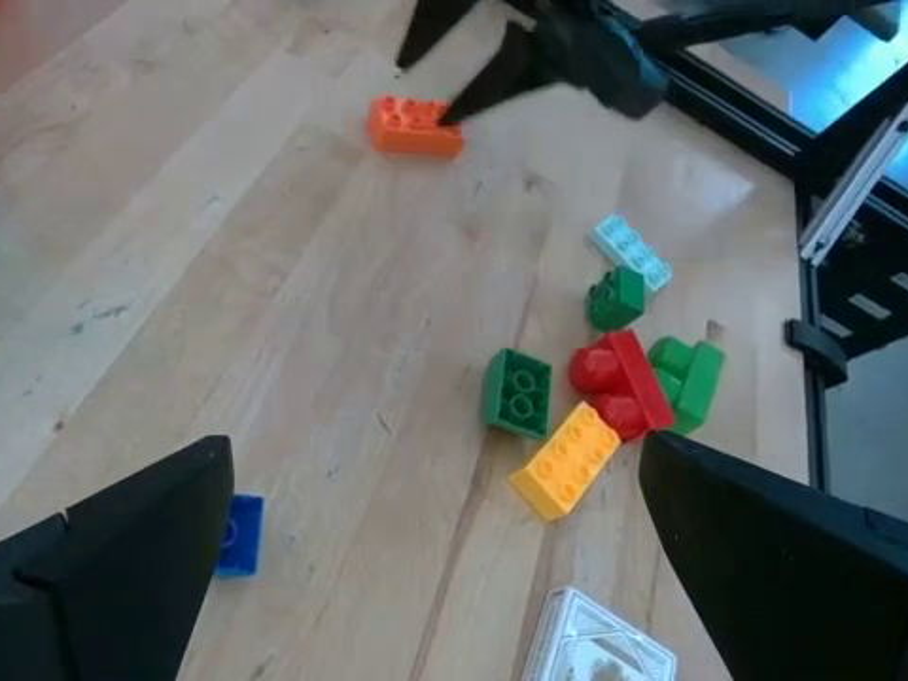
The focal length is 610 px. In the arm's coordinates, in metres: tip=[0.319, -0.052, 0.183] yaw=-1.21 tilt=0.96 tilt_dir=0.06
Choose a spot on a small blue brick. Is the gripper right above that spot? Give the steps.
Small blue brick: pixel (243, 536)
Going straight down, the gripper lands at: (230, 606)
Offset right in the image ≈ -0.002 m
Offset up in the image ≈ 0.024 m
Image right, in the arm's axes = (cos(yaw), sin(yaw)) = (cos(-1.21), sin(-1.21)) = (0.353, -0.936)
Image up, in the arm's axes = (-sin(yaw), cos(yaw)) = (0.936, 0.353)
Move = offset right × image right + offset up × image up = -0.002 × (0.353, -0.936) + 0.024 × (0.936, 0.353) = (0.022, 0.010) m
Goal = tip + move = (0.319, -0.052) + (0.022, 0.010) = (0.341, -0.042) m
Length of the move = √(0.022² + 0.010²) = 0.024 m
Lined up (within 0.02 m)? 0.024 ≥ 0.02, so no
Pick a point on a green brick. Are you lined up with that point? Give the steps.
Green brick: pixel (515, 390)
Going straight down, the gripper lands at: (230, 606)
Offset right in the image ≈ 0.137 m
Offset up in the image ≈ 0.114 m
Image right, in the arm's axes = (cos(yaw), sin(yaw)) = (cos(-1.21), sin(-1.21)) = (0.353, -0.936)
Image up, in the arm's axes = (-sin(yaw), cos(yaw)) = (0.936, 0.353)
Move = offset right × image right + offset up × image up = 0.137 × (0.353, -0.936) + 0.114 × (0.936, 0.353) = (0.155, -0.088) m
Goal = tip + move = (0.319, -0.052) + (0.155, -0.088) = (0.474, -0.140) m
Length of the move = √(0.155² + (-0.088)²) = 0.178 m
Lined up (within 0.02 m)? 0.178 ≥ 0.02, so no
